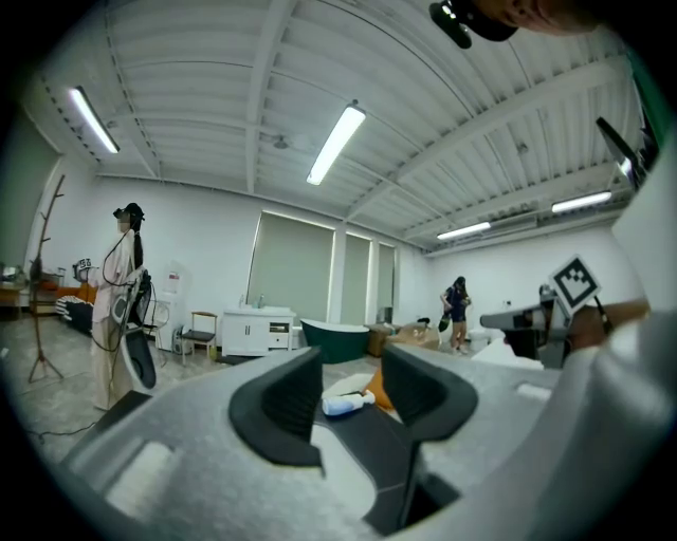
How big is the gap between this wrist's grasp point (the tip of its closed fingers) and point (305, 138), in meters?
1.865

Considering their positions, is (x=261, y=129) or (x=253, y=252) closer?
(x=261, y=129)

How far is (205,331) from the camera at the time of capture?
5.465 feet

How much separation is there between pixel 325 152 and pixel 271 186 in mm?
1471

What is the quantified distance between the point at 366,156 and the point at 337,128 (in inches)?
29.55

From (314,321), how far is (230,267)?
168.4cm

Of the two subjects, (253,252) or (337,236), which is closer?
(253,252)

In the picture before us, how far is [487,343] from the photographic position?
264.3 cm

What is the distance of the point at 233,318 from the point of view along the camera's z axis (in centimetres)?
176.2

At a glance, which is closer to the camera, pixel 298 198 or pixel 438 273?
pixel 298 198

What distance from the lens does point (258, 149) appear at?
5.360 ft

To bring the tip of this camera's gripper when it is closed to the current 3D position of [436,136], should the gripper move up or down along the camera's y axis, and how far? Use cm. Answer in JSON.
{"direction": "up", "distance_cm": 150.5}

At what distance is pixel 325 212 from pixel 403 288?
104.56 inches

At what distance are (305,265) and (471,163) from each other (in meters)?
3.113

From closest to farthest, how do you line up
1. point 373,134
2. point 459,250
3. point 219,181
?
point 373,134, point 219,181, point 459,250

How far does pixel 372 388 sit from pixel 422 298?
3674 millimetres

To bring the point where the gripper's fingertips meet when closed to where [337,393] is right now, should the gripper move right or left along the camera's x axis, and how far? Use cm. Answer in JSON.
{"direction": "left", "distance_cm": 9.2}

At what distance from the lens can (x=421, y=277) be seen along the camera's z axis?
4409 millimetres

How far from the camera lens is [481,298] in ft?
10.829

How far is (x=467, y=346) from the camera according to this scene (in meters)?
2.937

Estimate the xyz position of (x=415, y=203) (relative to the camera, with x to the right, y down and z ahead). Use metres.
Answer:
(1.247, -1.170, 2.695)

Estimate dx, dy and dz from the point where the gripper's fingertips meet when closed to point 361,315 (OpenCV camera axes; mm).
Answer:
(303, 1019, 3319)

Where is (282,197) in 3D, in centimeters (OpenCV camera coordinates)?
(-111.9, -122.3, 254.8)

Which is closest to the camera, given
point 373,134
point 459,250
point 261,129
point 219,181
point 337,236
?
point 261,129

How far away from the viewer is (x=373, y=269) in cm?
364.8

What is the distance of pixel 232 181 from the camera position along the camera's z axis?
2143 millimetres

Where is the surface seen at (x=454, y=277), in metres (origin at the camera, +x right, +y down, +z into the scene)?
(3.029, 0.297, 4.031)
